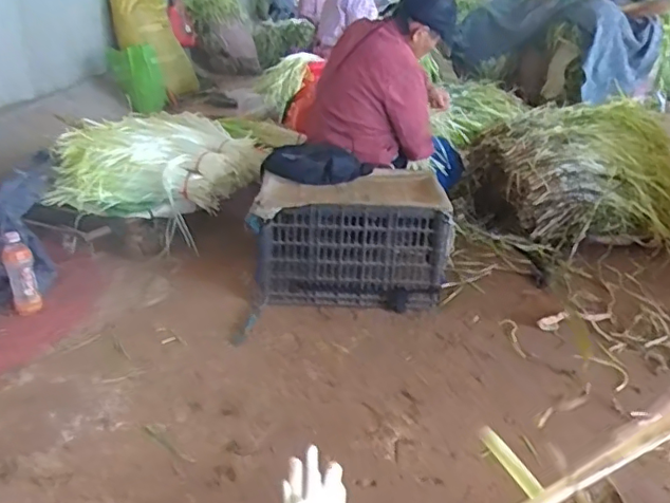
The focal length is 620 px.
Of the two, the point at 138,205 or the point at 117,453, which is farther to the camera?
the point at 138,205

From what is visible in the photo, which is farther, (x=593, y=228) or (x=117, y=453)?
(x=593, y=228)

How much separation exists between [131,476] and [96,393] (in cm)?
29.6

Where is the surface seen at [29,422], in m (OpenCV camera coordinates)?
(-0.617, 0.344, 1.247)

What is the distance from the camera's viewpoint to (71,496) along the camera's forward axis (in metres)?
1.09

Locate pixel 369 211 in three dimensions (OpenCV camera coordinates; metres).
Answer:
(0.091, -0.105, 1.642)

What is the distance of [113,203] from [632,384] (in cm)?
150.2

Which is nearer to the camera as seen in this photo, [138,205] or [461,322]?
[461,322]

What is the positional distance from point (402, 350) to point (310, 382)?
0.27 m

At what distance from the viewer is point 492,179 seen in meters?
2.15

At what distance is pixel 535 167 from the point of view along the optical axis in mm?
2042

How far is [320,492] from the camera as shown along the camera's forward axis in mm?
291

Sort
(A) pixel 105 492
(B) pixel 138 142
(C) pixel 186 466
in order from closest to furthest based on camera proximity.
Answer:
(A) pixel 105 492 → (C) pixel 186 466 → (B) pixel 138 142

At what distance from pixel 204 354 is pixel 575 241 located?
128.2 cm

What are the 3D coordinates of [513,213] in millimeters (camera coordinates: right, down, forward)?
(617, -130, 2141)

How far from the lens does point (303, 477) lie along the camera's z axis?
0.29 m

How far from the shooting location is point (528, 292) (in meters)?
1.92

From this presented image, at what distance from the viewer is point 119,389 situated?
4.469 ft

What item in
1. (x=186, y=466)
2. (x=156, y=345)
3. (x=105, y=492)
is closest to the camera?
(x=105, y=492)

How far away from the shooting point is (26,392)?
1.37 m

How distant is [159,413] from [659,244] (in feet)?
5.63

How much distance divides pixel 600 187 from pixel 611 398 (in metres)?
0.86

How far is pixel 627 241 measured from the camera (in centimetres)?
209.7
